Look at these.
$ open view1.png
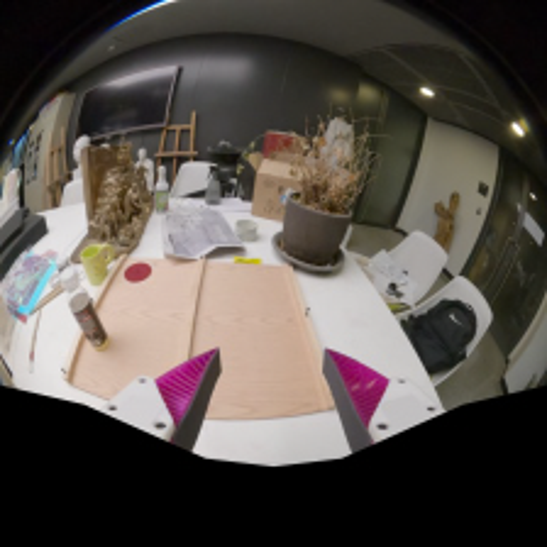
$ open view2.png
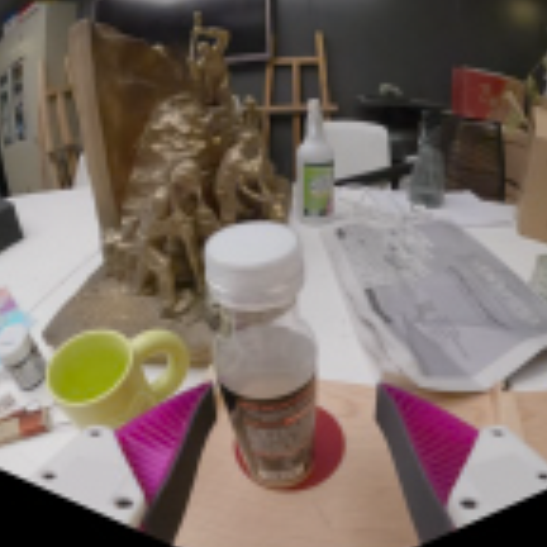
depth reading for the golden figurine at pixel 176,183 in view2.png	0.31 m.
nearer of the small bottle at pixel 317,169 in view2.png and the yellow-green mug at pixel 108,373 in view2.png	The yellow-green mug.
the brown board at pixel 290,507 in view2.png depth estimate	0.20 m.
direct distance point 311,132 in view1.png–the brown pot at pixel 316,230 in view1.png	2.32 m.
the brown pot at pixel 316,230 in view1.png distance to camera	0.62 m.
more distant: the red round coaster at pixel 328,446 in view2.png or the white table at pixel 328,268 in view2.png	The white table.
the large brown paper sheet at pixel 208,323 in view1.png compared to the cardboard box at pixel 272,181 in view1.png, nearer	The large brown paper sheet.
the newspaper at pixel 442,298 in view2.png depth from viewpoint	0.38 m.
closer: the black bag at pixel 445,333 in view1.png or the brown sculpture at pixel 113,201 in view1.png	The brown sculpture.
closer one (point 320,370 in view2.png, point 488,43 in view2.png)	Point 320,370 in view2.png.
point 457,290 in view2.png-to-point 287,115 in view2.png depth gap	1.65 m.
